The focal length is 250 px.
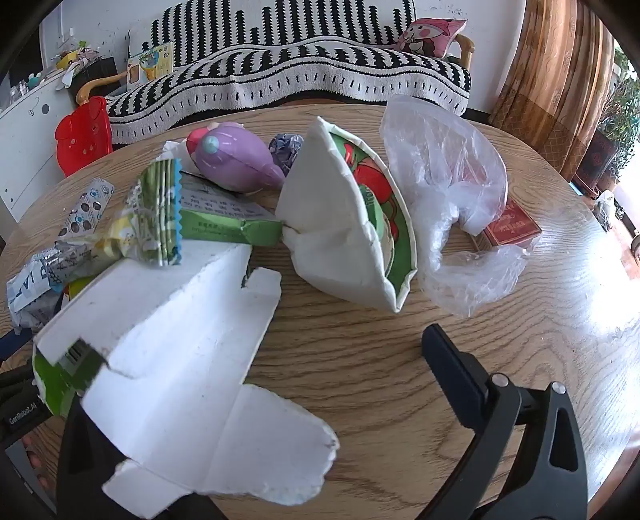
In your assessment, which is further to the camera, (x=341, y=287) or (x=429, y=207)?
(x=429, y=207)

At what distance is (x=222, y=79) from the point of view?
580 millimetres

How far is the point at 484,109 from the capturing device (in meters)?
1.378

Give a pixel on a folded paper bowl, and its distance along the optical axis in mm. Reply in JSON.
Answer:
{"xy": [343, 223], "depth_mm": 89}

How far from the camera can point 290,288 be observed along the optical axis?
13.3 centimetres

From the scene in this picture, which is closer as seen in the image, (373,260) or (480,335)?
(373,260)

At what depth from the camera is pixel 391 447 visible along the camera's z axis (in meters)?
0.084

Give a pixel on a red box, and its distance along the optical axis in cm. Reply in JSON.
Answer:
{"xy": [511, 228], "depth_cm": 12.9}

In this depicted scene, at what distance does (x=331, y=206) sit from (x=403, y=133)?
0.127 metres

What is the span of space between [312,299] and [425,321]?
6.2 cm

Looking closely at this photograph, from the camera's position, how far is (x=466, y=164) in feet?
0.428

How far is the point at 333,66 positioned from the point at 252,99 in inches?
11.16

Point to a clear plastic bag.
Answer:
[452, 192]

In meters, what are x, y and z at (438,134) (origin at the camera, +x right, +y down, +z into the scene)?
(0.085, -0.094, 0.148)

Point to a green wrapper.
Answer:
[159, 216]

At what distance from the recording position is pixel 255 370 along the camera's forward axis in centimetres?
10.7

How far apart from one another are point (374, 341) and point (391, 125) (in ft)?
0.544

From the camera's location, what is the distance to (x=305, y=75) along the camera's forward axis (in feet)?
2.042

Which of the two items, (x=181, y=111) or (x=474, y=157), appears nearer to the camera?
(x=474, y=157)

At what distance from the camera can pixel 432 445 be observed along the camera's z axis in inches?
3.24

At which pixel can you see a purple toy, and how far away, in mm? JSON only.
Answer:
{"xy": [236, 156], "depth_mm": 123}

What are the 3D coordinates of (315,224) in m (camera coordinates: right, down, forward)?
(-0.002, -0.016, 0.100)

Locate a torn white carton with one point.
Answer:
(175, 360)
